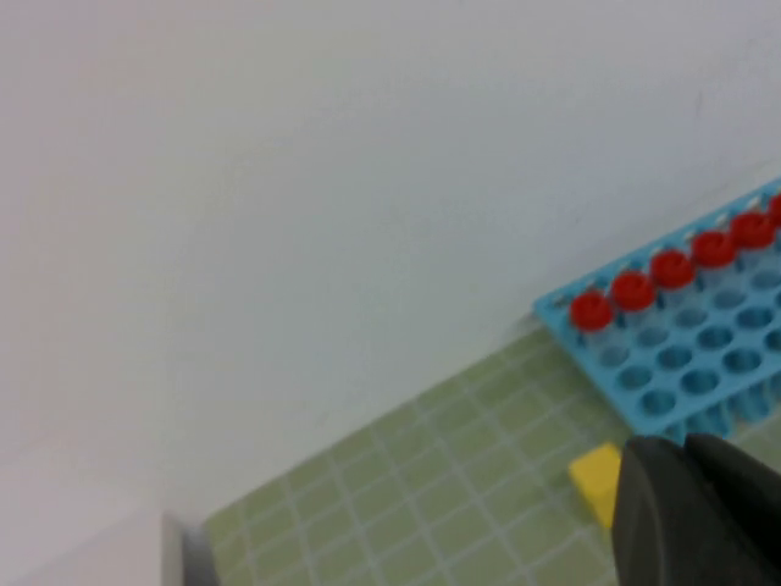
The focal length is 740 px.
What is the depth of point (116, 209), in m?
0.567
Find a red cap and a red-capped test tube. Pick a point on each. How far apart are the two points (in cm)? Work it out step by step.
Red cap: pixel (590, 308), depth ≈ 61.5 cm
Red-capped test tube: pixel (671, 265), depth ≈ 61.8 cm
Offset across the image ≈ 7.7 cm
Depth offset = 61.8 - 61.5 = 0.3 cm
Total distance = √(offset across the image² + depth offset²) = √(7.7² + 0.3²) = 7.7 cm
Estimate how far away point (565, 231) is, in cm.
70.1
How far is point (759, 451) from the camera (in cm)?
55.1
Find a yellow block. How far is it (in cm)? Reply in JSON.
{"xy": [594, 470], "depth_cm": 55.3}
